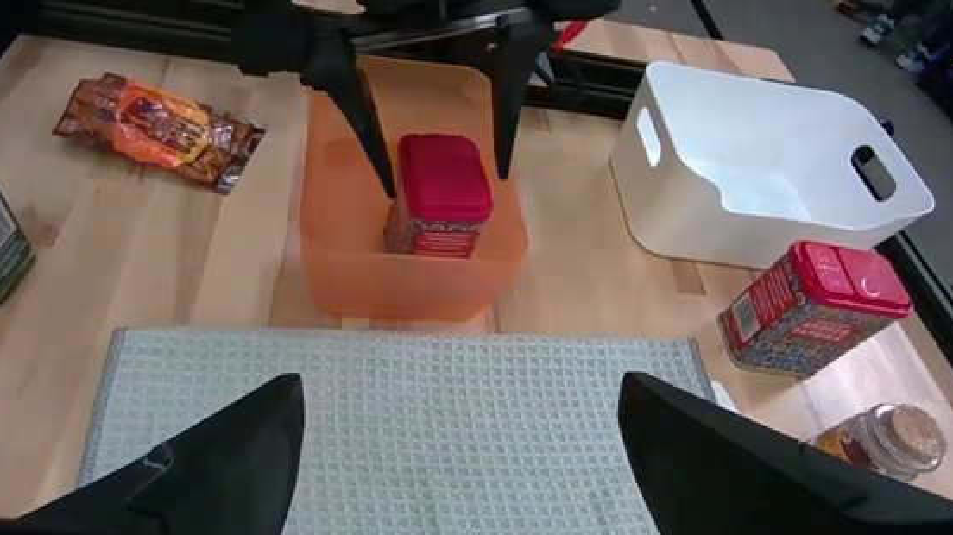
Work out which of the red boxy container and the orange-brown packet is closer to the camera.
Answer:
The red boxy container
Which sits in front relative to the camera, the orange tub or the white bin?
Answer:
The orange tub
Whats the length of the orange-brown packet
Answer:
124mm
